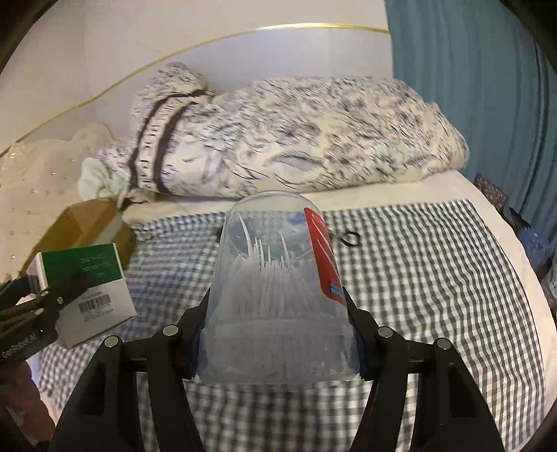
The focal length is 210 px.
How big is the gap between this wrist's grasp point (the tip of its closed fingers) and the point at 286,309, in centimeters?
5.7

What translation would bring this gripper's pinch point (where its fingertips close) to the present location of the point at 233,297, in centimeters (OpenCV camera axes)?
(-1.8, -1.2, -5.0)

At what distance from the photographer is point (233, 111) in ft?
1.650

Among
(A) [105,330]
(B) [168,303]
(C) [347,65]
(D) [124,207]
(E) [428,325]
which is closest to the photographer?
(A) [105,330]

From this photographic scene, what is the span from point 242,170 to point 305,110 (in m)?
0.274

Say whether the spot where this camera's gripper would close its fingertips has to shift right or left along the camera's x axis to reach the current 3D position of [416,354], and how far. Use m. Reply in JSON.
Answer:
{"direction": "right", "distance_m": 0.052}

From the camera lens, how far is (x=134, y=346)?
64 millimetres

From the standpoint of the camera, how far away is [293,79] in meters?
0.598

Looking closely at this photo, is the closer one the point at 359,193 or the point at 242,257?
the point at 242,257

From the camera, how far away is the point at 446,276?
0.919 feet

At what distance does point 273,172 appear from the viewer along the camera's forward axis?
1.564 ft

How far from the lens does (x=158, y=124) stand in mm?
461

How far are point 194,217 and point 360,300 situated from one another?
38.7 centimetres

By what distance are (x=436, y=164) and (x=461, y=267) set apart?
34.8 centimetres

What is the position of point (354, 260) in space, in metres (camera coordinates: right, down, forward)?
(0.129, 0.046, 0.346)

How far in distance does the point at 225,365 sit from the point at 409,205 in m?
0.473

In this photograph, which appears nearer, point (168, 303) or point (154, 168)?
point (168, 303)

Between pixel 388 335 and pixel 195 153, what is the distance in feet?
1.697

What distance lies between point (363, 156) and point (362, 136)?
0.064 metres

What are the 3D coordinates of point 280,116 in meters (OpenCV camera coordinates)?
(0.003, -0.299, 0.490)

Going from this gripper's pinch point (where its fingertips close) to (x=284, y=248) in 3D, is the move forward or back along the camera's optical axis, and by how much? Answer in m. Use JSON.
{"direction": "back", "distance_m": 0.038}

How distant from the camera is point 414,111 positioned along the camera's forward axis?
0.495 m

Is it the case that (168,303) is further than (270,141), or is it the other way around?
(270,141)

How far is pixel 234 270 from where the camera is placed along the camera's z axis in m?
0.087

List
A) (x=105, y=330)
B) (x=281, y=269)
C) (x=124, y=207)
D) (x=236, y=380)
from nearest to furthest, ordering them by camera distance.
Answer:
(x=236, y=380) → (x=281, y=269) → (x=105, y=330) → (x=124, y=207)

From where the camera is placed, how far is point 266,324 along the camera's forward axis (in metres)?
0.070

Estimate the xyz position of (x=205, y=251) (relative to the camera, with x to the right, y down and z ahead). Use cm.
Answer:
(-14.5, 3.6, 40.7)
